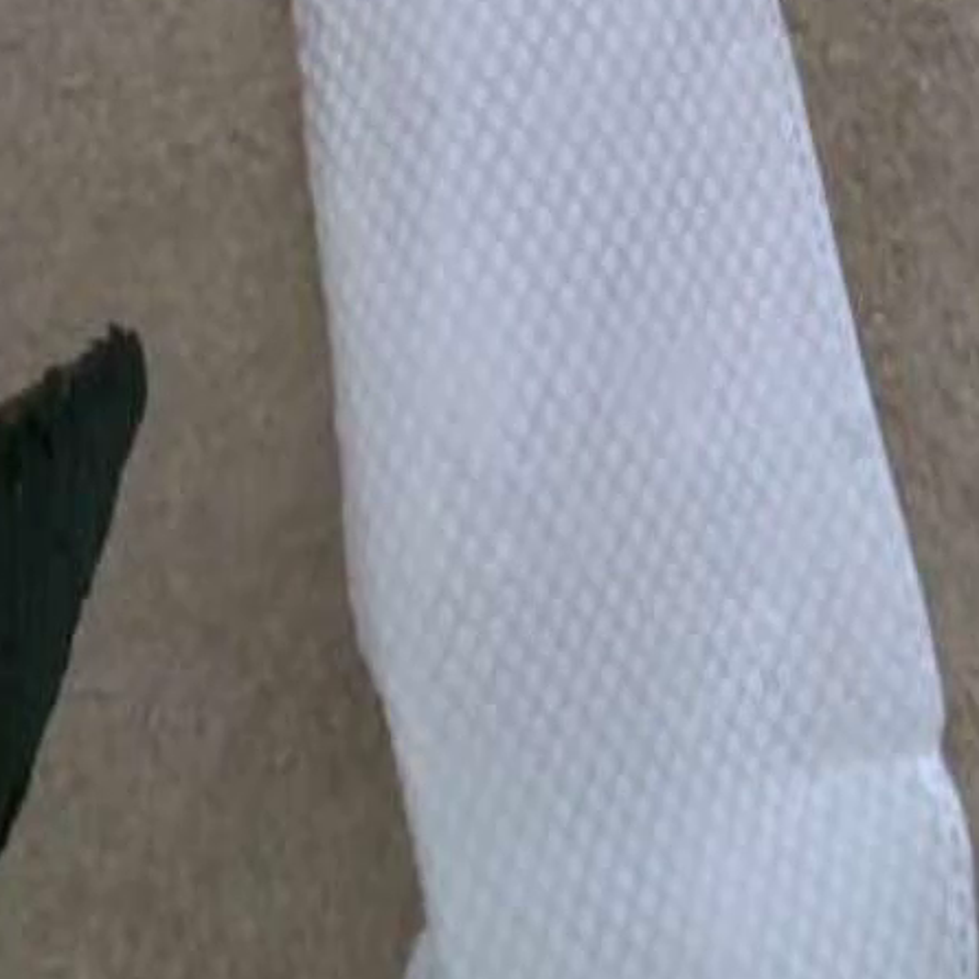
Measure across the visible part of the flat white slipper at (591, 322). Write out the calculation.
Real span ≈ 9.8 cm
Opposite edges: (331, 355), (845, 291)
Span in the image = √((845 - 331)² + (355 - 291)²) = 518 px
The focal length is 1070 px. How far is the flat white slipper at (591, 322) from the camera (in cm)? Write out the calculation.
Distance = focal length × real span / span in the image = 1070 × 9.8 / 518 = 20.2 cm
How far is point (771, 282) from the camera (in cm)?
20.4
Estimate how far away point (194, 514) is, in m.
0.20
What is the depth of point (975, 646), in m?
0.22
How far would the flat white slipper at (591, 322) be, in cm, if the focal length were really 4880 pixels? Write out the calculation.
Distance = focal length × real span / span in the image = 4880 × 9.8 / 518 = 92.3 cm
